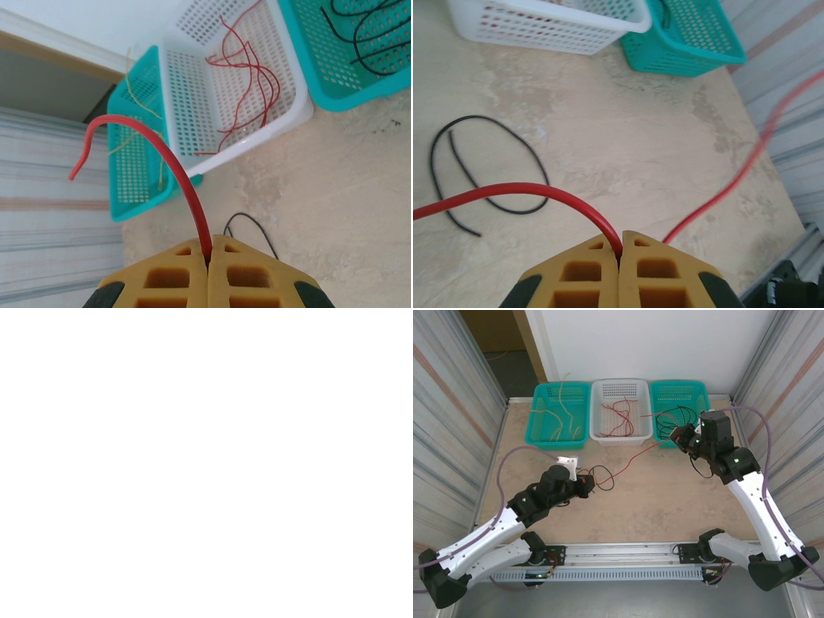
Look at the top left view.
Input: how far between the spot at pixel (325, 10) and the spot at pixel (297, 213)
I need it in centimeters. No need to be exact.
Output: 30 centimeters
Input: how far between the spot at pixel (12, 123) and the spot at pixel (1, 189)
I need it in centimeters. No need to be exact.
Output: 19 centimeters
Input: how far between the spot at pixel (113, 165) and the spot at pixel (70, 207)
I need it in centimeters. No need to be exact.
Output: 25 centimeters
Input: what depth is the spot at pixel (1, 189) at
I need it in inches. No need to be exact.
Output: 28 inches
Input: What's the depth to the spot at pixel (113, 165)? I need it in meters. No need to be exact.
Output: 0.69 meters
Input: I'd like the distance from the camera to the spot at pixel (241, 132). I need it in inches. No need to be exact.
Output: 20 inches
